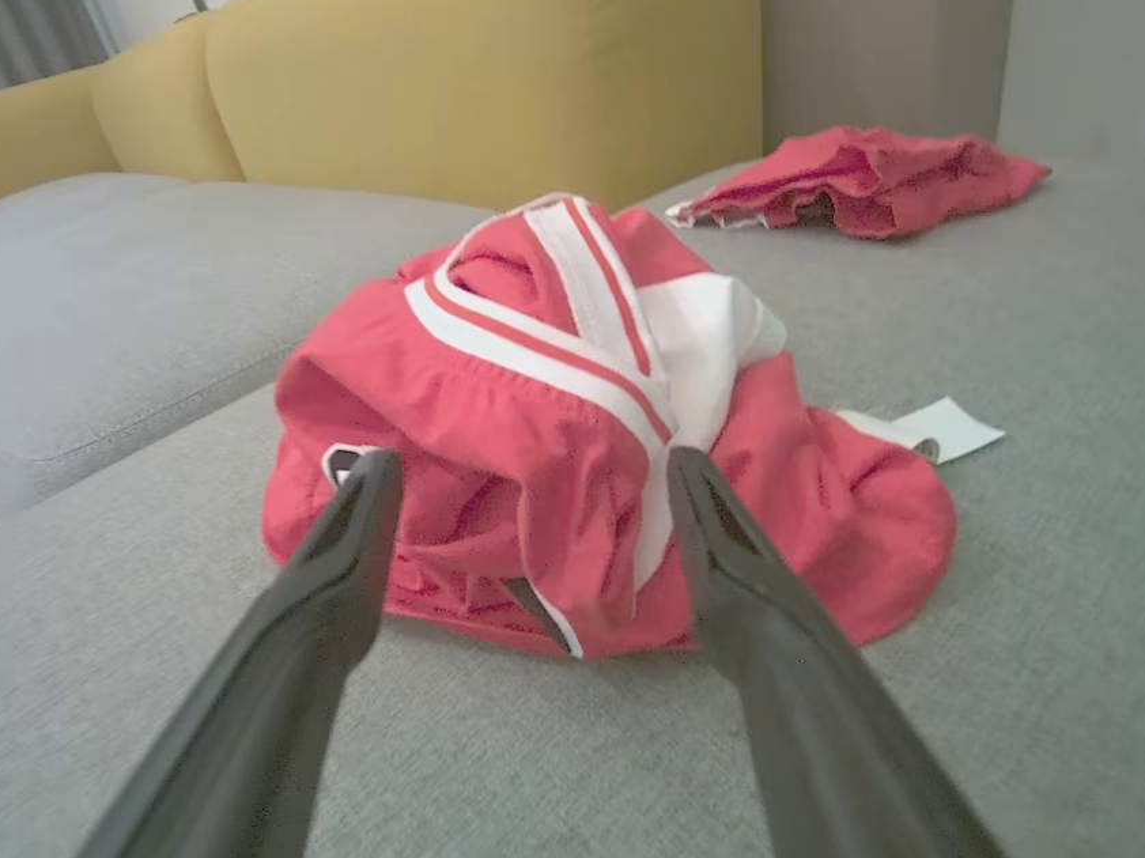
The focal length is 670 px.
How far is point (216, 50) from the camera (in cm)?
130.5
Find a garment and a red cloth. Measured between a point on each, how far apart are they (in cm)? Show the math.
Garment: at (555, 352), depth ≈ 15.9 cm
Red cloth: at (899, 182), depth ≈ 36.2 cm
Difference across the image ≈ 22.8 cm
Depth difference = 36.2 − 15.9 = 20.3 cm
Straight-line distance = √(difference across the image² + depth difference²) = √(22.8² + 20.3²) = 30.5 cm
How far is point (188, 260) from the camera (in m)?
0.728
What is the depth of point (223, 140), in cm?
149.2
